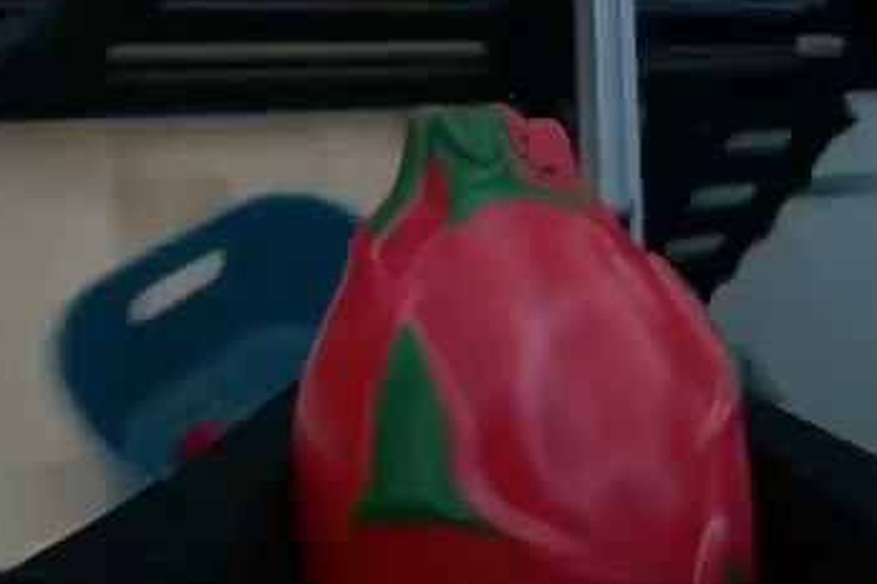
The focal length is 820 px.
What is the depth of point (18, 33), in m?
0.331
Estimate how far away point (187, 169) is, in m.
0.344
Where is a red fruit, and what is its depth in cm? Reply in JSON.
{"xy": [525, 522], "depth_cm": 6.7}
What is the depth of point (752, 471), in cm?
8.2
